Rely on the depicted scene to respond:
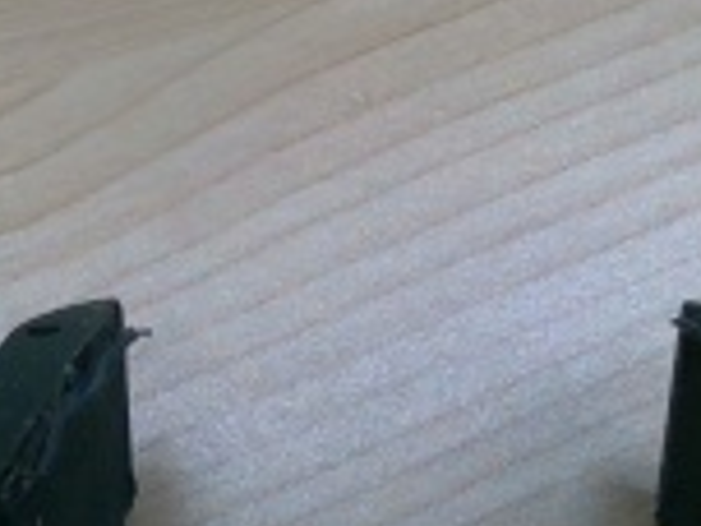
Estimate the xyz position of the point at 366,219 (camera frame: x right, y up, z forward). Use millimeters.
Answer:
(2, 5, 128)

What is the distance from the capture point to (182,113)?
13.6 centimetres

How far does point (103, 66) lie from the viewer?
14.0 centimetres

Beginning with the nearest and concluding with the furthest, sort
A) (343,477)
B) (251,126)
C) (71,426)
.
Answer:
1. (71,426)
2. (343,477)
3. (251,126)

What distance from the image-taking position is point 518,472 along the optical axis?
11.0 cm

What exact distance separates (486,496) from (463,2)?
76 mm

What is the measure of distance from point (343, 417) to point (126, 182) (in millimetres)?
43

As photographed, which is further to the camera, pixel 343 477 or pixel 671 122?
pixel 671 122

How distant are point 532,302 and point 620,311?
0.011 m

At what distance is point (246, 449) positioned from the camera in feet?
0.360

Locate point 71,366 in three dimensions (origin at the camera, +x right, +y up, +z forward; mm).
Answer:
(-23, -8, 79)

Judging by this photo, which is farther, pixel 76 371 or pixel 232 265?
pixel 232 265

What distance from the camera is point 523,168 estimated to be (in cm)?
13.3

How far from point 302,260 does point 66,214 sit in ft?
0.101

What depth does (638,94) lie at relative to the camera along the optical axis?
14.2 centimetres

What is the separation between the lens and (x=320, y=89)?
0.140m

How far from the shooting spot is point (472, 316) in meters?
0.121

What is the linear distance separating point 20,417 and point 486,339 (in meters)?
0.062

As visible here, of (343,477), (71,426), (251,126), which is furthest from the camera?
(251,126)

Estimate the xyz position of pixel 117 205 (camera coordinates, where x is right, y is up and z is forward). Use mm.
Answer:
(-30, 7, 128)

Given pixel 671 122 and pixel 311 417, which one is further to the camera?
pixel 671 122

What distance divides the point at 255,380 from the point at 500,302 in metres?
0.031

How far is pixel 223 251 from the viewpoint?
124mm
